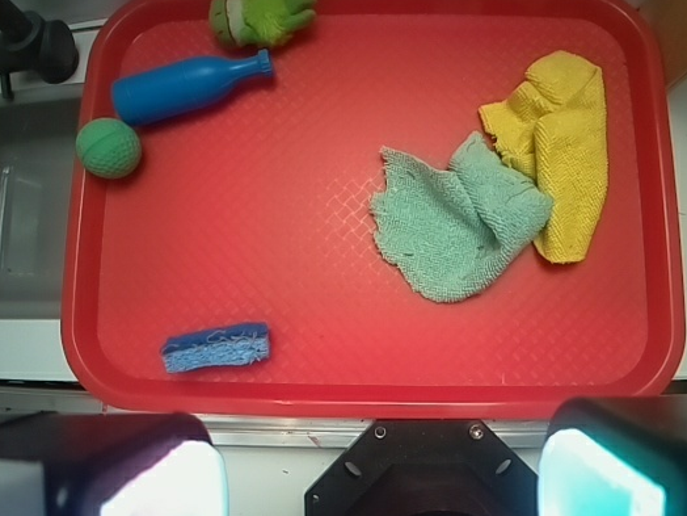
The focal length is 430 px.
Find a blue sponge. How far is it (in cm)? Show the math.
Pixel: (215, 348)
Opposite edges: (163, 358), (269, 340)
Span in pixels = √((269 - 163)² + (358 - 340)²) = 108 px
True span ≈ 6.5 cm
Distance from the camera = focal length · true span / span in pixels = 430 · 6.5 / 108 = 25.9 cm
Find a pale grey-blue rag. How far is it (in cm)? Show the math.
Pixel: (458, 225)
Opposite edges: (384, 149), (506, 266)
Span in pixels = √((506 - 384)² + (266 - 149)²) = 169 px
True span ≈ 11.0 cm
Distance from the camera = focal length · true span / span in pixels = 430 · 11.0 / 169 = 28.0 cm
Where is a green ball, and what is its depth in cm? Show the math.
Pixel: (109, 147)
Opposite edges: (76, 149), (140, 149)
Span in pixels = 140 - 76 = 64 px
True span ≈ 4.1 cm
Distance from the camera = focal length · true span / span in pixels = 430 · 4.1 / 64 = 27.5 cm
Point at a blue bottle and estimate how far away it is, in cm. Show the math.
Pixel: (182, 87)
Opposite edges: (114, 107), (271, 60)
Span in pixels = √((271 - 114)² + (107 - 60)²) = 164 px
True span ≈ 11.2 cm
Distance from the camera = focal length · true span / span in pixels = 430 · 11.2 / 164 = 29.4 cm
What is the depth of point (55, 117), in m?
0.306
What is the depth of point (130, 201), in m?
0.295
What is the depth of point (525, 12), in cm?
30.0
